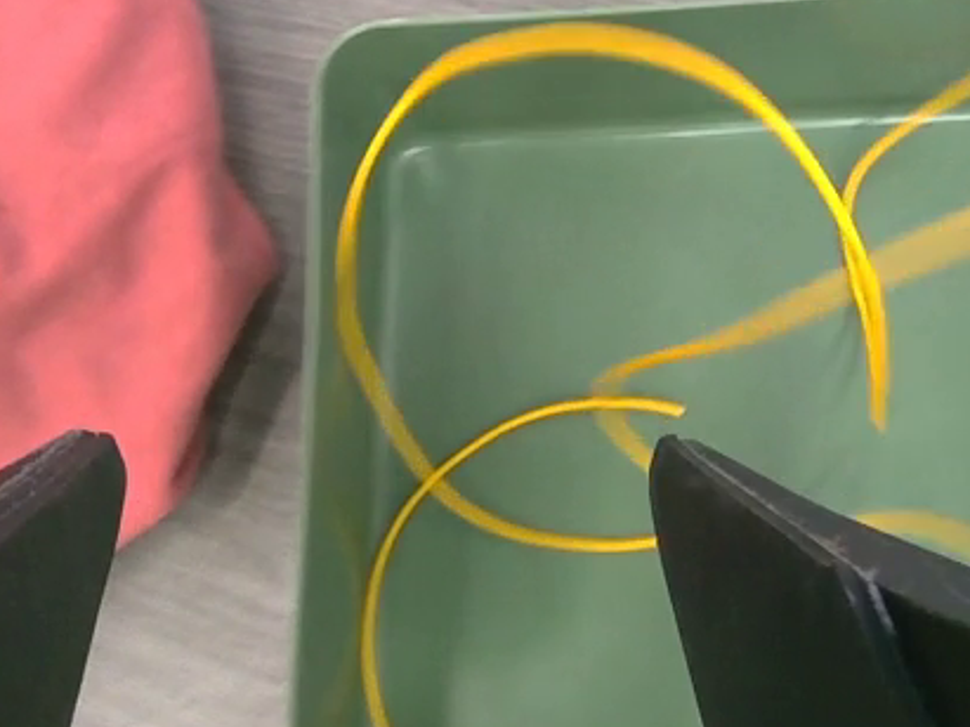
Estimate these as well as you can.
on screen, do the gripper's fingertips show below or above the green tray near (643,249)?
below
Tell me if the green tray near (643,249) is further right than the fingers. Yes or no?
yes
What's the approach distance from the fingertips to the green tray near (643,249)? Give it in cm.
9.2
